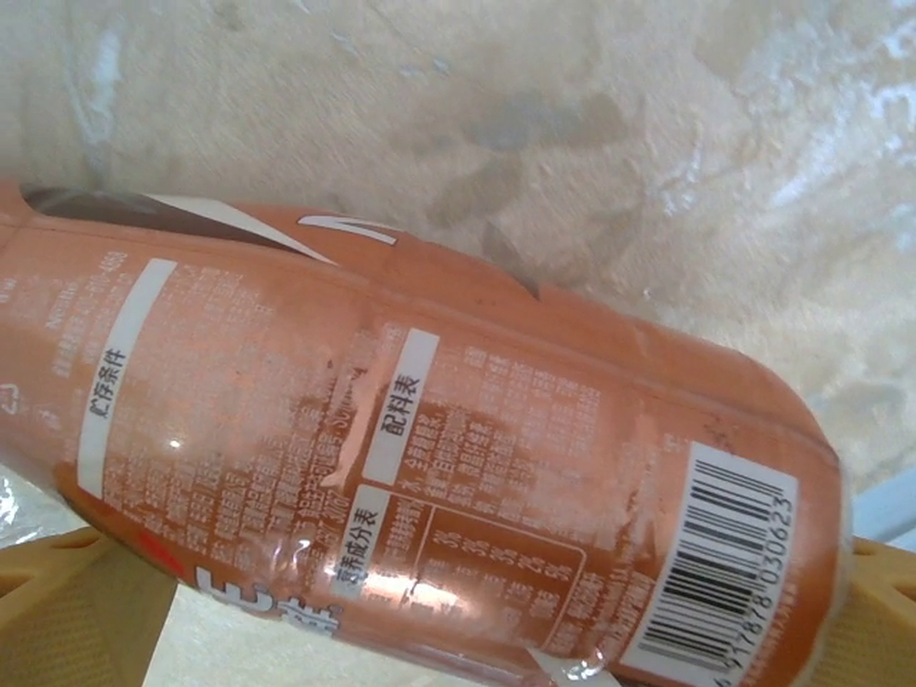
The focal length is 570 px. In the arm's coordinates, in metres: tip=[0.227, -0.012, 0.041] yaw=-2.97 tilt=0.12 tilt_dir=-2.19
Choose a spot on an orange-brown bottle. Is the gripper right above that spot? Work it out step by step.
Orange-brown bottle: at (427, 458)
Where the gripper would land: (458, 543)
Gap right in the image: about -0.005 m
Gap up in the image: about 0.031 m
Image right, in the arm's axes = (cos(yaw), sin(yaw)) = (cos(-2.97), sin(-2.97)) = (-0.985, -0.171)
Image up, in the arm's axes = (-sin(yaw), cos(yaw)) = (0.171, -0.985)
Move = gap right * image right + gap up * image up = -0.005 * (-0.985, -0.171) + 0.031 * (0.171, -0.985) = (0.010, -0.030) m
Goal = tip + move = (0.227, -0.012) + (0.010, -0.030) = (0.237, -0.042) m
Distance to move = sqrt(0.010^2 + (-0.030)^2) = 0.032 m
Lined up (within 0.02 m)? 0.032 >= 0.02, so no
